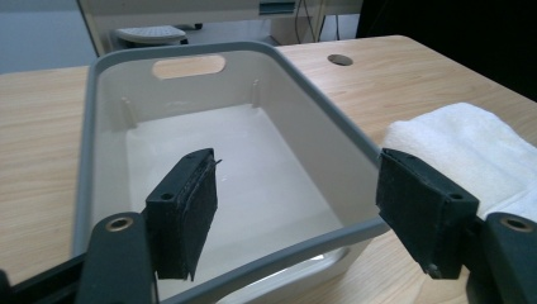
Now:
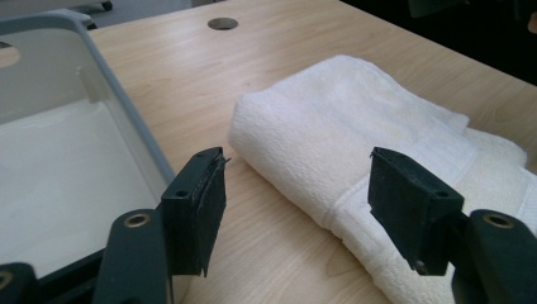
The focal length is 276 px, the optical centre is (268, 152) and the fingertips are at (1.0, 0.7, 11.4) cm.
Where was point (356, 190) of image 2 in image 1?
[501, 208]
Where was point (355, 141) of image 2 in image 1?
[494, 171]
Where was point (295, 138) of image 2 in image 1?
[446, 161]
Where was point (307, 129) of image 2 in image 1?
[455, 156]
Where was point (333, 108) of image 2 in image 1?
[467, 144]
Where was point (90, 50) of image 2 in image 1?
[290, 70]
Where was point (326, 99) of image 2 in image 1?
[459, 136]
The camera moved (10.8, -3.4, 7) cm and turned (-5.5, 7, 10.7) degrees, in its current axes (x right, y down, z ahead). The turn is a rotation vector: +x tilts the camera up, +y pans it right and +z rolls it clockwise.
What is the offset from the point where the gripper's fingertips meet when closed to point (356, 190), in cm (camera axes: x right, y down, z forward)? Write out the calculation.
Match in image 1: (501, 208)
Lens distortion: small
Without the rotation = (501, 208) rotated by (5.5, -7, -10.7) degrees = (450, 140)
Shift in x = 450 - 356 = 94 px
Pixels from centre = 450 - 268 = 182 px
Depth = (focal length * move right - pixels from centre * move ahead) / shift = (276 * 10.8 - 182 * 7) / 94 = (2980.8 - 1274) / 94 = 1706.8 / 94 = 18.2 cm
Right of the camera = (x - centre x) * depth / focal length = (356 - 268) * 18.2 / 276 = 5.8 cm
Down from the camera = (y - centre y) * depth / focal length = (190 - 152) * 18.2 / 276 = 2.5 cm
Offset = (right, down, depth) - fingertips = (5.8, 2.5, 18.2) - (1.0, 0.7, 11.4) = (4.8, 1.8, 6.8) cm
Between the fingers? no
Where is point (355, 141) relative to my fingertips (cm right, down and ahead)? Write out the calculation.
Match in image 1: (494, 171)
Lens distortion: small
Without the rotation = (494, 171) rotated by (5.5, -7, -10.7) degrees = (441, 108)
Shift in x = 441 - 355 = 86 px
Pixels from centre = 441 - 268 = 173 px
Depth = (focal length * move right - pixels from centre * move ahead) / shift = (276 * 10.8 - 173 * 7) / 86 = (2980.8 - 1211) / 86 = 1769.8 / 86 = 20.6 cm
Right of the camera = (x - centre x) * depth / focal length = (355 - 268) * 20.6 / 276 = 6.5 cm
Down from the camera = (y - centre y) * depth / focal length = (141 - 152) * 20.6 / 276 = -0.8 cm
Offset = (right, down, depth) - fingertips = (6.5, -0.8, 20.6) - (1.0, 0.7, 11.4) = (5.5, -1.5, 9.2) cm
Between the fingers? no
